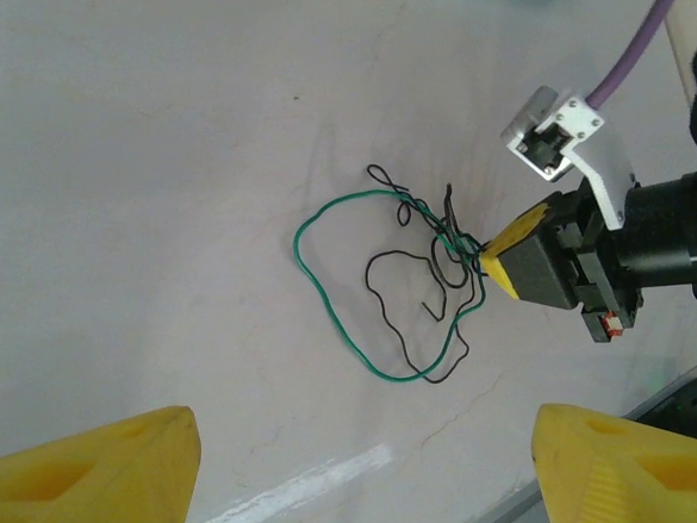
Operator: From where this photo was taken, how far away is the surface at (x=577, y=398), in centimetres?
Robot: 41.1
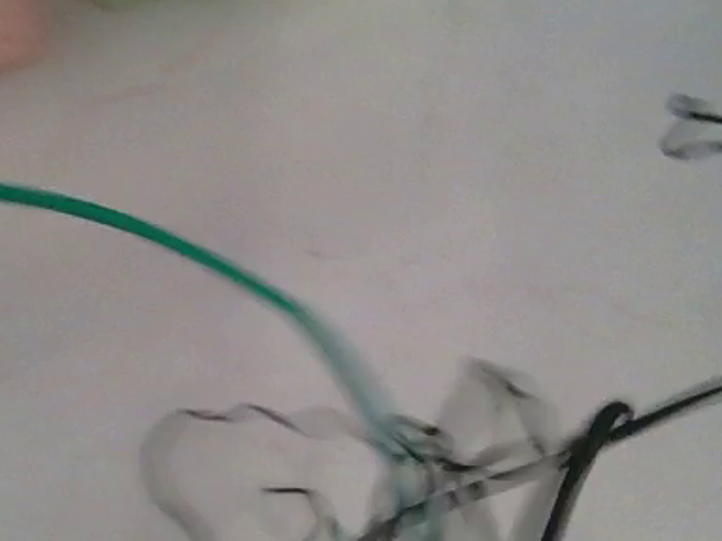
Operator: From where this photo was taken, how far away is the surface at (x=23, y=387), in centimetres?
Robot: 26.9
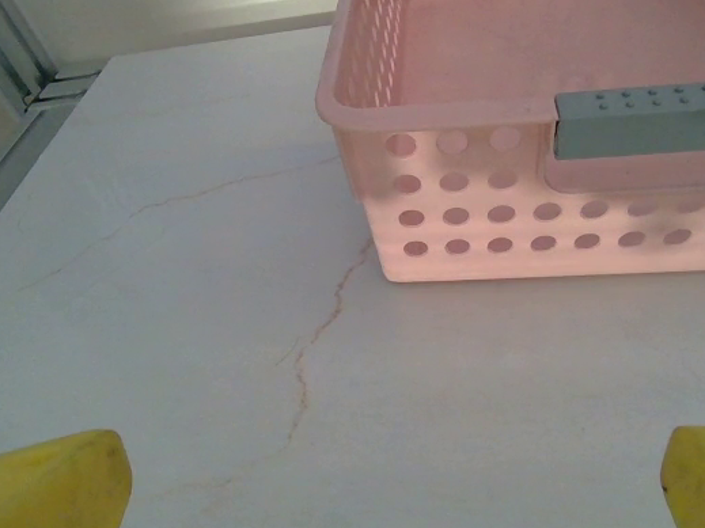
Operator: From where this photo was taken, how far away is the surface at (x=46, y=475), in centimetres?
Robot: 7.8
